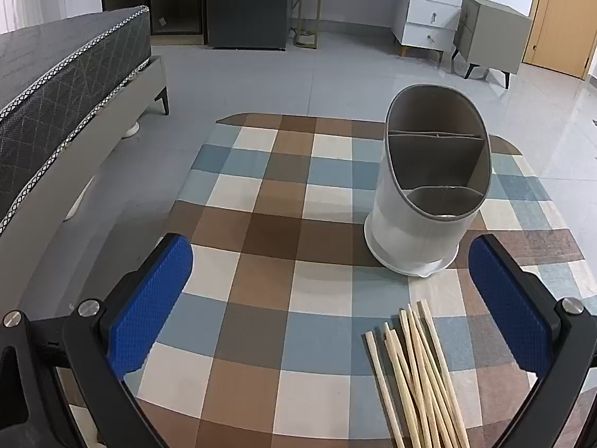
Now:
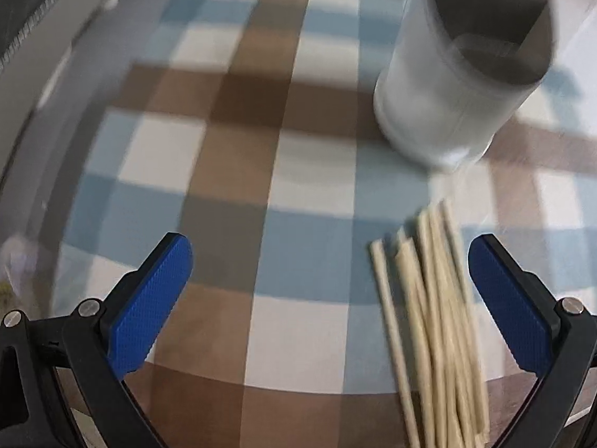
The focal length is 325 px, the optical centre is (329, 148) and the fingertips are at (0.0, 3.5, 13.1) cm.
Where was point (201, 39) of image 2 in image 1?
[229, 186]
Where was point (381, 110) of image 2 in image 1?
[370, 238]
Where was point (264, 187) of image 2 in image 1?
[285, 298]
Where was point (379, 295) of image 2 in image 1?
[374, 369]
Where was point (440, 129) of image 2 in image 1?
[412, 250]
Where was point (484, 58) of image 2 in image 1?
[435, 199]
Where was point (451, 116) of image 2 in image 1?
[418, 242]
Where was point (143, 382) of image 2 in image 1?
[190, 432]
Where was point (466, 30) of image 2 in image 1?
[421, 182]
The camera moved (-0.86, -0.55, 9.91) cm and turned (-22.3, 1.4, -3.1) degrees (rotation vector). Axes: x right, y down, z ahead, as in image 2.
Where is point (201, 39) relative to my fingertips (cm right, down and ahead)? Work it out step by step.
In image 1: (229, 186)
Lens distortion: too large to triangulate
Depth ≈ 30.8 cm
Right of the camera ≈ -13.4 cm
Down from the camera ≈ -11.3 cm
From the fingertips = (right, down, depth) - fingertips = (-13.4, -11.3, 30.8) - (0.0, 3.5, 13.1) = (-13.4, -14.8, 17.7) cm
Is that point where the fingertips would close? no
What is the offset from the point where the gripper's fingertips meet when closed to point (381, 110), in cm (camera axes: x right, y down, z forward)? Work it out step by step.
In image 1: (370, 238)
Lens distortion: small
Without the rotation = (370, 238) rotated by (22.3, -1.4, 3.1) degrees = (359, 111)
Shift in x = 359 - 381 = -22 px
Pixels from centre = 359 - 329 = 30 px
Depth = (focal length × move right - pixels from centre × move ahead) / shift = (325 × (-0.86) - 30 × 9.91) / (-22) = (-279.5 - 297.3) / (-22) = -576.8 / (-22) = 26.2 cm
Right of the camera = (x - centre x) × depth / focal length = (381 - 329) × 26.2 / 325 = 4.2 cm
Down from the camera = (y - centre y) × depth / focal length = (110 - 148) × 26.2 / 325 = -3.1 cm
From the fingertips = (right, down, depth) - fingertips = (4.2, -3.1, 26.2) - (0.0, 3.5, 13.1) = (4.2, -6.6, 13.1) cm
Is that point where the fingertips would close? no
